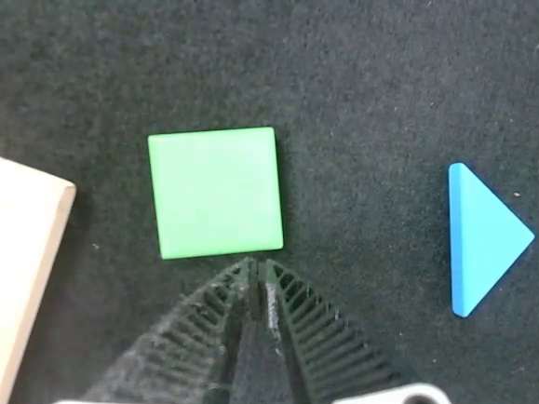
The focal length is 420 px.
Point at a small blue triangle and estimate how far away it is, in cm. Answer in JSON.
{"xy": [478, 238], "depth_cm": 13.1}
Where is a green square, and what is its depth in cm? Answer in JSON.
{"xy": [215, 191], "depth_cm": 12.3}
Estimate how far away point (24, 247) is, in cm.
12.5
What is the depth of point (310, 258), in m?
0.136
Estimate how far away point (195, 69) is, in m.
0.127
